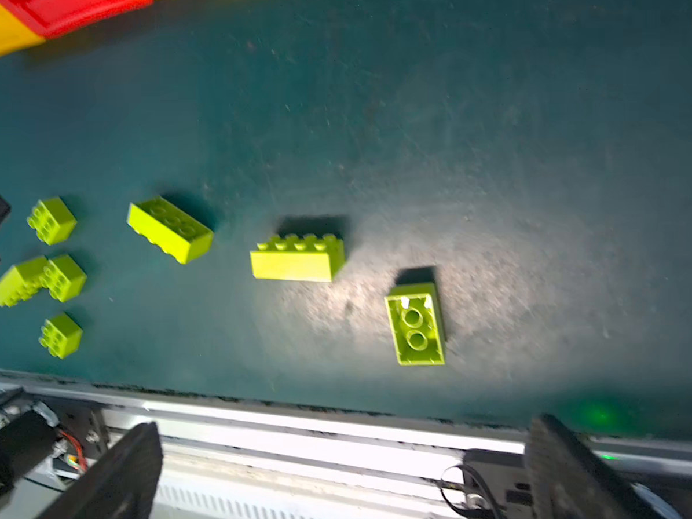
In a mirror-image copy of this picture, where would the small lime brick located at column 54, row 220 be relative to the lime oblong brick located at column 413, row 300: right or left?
right
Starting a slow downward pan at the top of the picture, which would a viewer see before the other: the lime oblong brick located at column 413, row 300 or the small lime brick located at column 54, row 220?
the small lime brick
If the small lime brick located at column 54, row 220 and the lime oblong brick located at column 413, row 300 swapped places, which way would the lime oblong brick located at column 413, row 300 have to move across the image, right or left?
left
